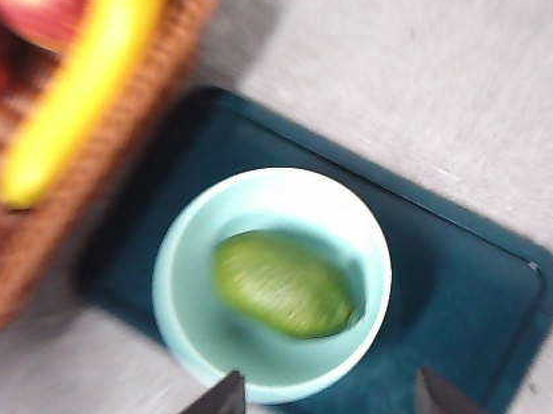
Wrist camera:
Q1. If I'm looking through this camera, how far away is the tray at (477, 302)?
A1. In this image, the depth of the tray at (477, 302) is roughly 34.9 cm.

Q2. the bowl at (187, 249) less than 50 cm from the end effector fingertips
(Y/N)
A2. Y

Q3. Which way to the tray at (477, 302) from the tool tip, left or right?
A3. To grasp the tray at (477, 302), the jaws have to slide right.

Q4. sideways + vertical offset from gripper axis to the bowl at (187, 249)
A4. The in-plane displacement from the gripper axis to the bowl at (187, 249) amounts to 7.7 cm left and 4.8 cm down.

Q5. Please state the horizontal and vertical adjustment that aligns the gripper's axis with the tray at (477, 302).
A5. To line the gripper up with the tray at (477, 302) in its own frame, it should move 8.7 cm right and 8.5 cm down.

